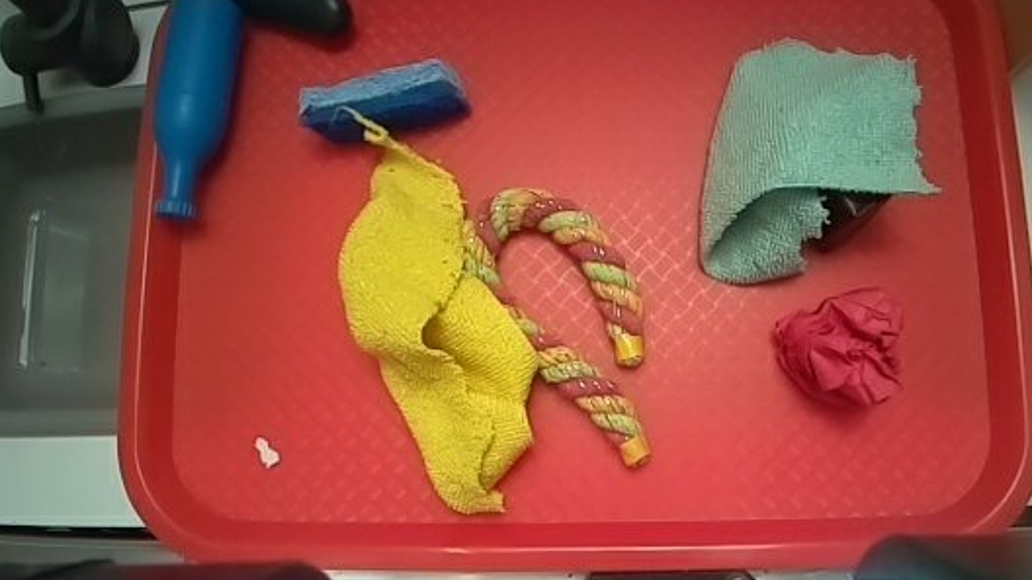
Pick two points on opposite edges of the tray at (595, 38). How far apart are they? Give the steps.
True size: about 43.2 cm
Edges: (131, 245), (1027, 245)
Apparent size = 1027 - 131 = 896 px
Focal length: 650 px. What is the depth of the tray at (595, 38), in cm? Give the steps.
Distance from the camera = focal length * true size / apparent size = 650 * 43.2 / 896 = 31.3 cm
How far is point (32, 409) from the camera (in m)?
0.329
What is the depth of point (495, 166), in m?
0.317
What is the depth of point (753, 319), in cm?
30.8
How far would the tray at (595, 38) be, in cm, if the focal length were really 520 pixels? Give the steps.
Distance from the camera = focal length * true size / apparent size = 520 * 43.2 / 896 = 25.1 cm
